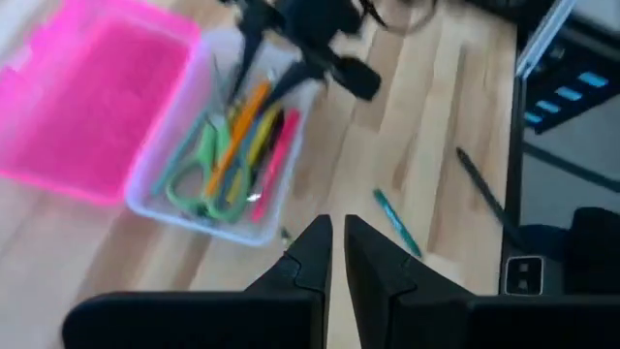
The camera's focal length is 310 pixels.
The arm's lateral step to align the jaws with the teal crayon located at column 378, row 193 is 6.7 centimetres to the right.
The Euclidean distance from the gripper fingertips to the green-handled scissors located at column 199, row 205 is 23.0 centimetres.
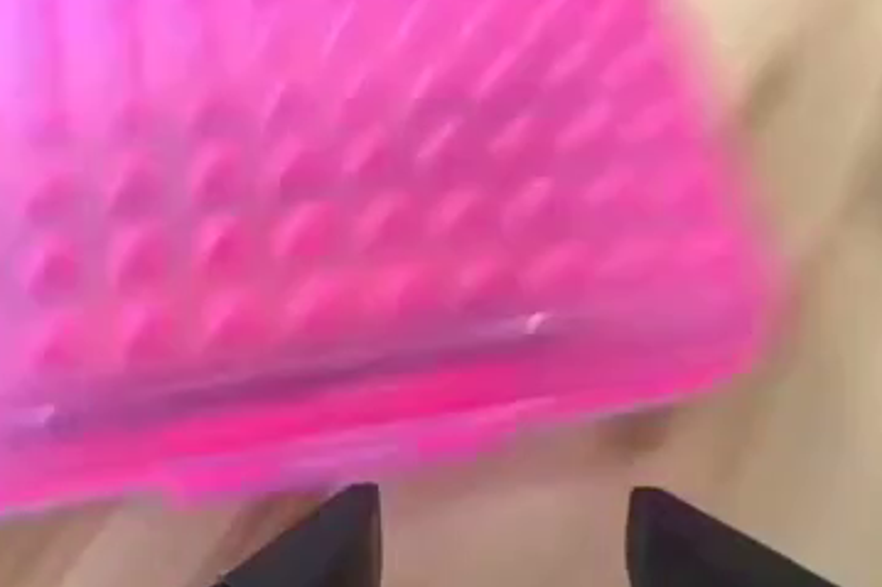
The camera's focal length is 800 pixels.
The arm's lateral step to align the jaws with the bright pink textured lid located at column 259, row 222 is 4.8 centimetres to the left.
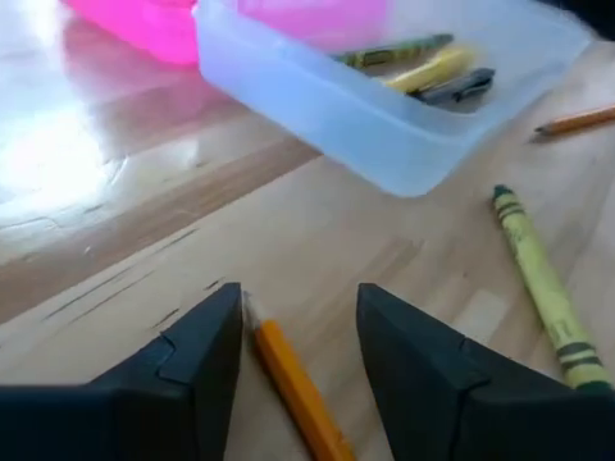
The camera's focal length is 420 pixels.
The arm's lateral step to align the jaws with the yellow-green crayon located at column 586, row 377 is 7.6 centimetres to the right.
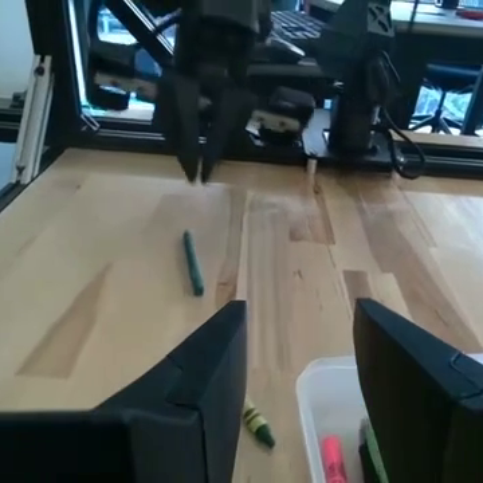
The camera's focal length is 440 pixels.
The arm's lateral step to align the jaws with the pink marker located at column 332, row 443 is 2.7 centimetres to the right.
